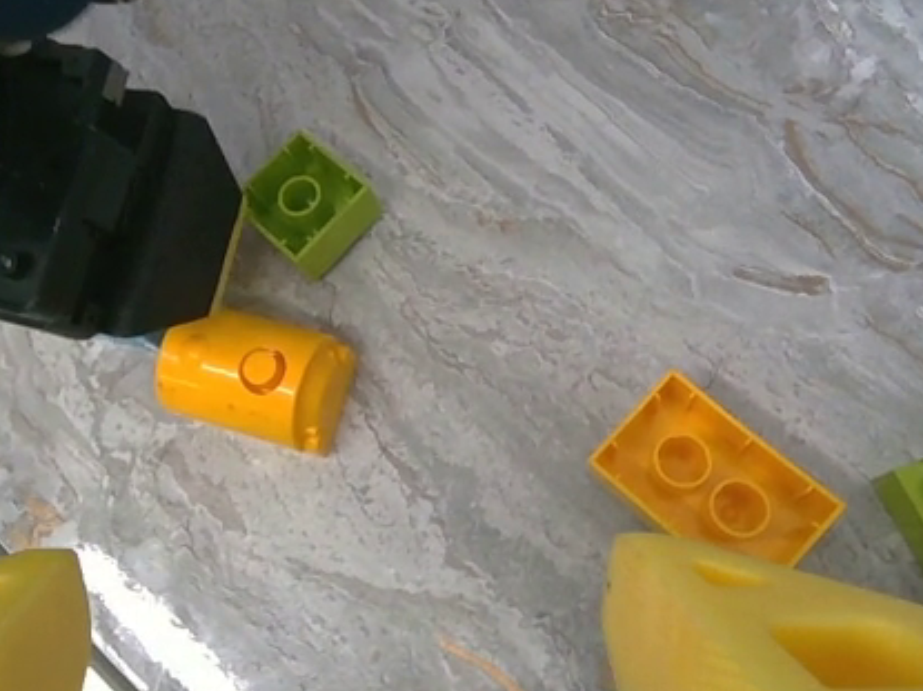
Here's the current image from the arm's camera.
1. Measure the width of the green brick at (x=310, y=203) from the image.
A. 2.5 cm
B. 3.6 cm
B
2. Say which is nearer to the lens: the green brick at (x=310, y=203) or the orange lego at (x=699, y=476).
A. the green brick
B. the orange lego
B
